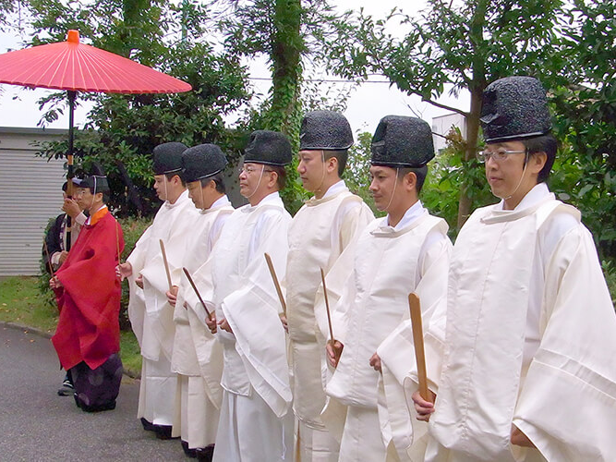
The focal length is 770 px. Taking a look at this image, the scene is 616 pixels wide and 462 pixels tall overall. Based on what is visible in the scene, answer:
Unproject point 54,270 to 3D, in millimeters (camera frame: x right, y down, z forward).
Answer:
(-2687, 415, 8118)

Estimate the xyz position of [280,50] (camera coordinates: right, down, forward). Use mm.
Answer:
(-414, -2695, 11488)

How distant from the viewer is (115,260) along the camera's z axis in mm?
7148

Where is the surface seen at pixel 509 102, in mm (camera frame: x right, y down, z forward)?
(727, -465, 2790)

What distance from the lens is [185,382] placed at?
6060 millimetres

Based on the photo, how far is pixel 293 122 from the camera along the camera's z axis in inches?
465

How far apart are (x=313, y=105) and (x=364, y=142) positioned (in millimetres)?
2052

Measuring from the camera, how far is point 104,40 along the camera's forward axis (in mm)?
12050

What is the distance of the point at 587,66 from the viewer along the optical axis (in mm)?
4746

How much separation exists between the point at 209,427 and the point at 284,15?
276 inches

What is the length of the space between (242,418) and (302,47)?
7480 millimetres

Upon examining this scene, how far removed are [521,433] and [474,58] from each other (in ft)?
12.6

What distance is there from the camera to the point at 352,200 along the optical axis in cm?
434

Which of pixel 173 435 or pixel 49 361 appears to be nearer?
pixel 173 435

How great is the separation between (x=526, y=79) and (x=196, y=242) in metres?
3.57

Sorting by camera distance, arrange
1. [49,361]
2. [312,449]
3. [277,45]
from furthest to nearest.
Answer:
[277,45] > [49,361] > [312,449]

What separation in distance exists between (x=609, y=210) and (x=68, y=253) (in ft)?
16.2

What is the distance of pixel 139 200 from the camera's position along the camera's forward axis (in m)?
12.2

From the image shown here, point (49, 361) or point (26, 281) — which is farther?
point (26, 281)

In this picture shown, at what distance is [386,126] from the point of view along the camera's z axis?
3.65 meters

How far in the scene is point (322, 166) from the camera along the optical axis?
175 inches

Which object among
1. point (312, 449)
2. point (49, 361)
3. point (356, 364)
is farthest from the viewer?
point (49, 361)

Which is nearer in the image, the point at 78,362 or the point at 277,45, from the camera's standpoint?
the point at 78,362
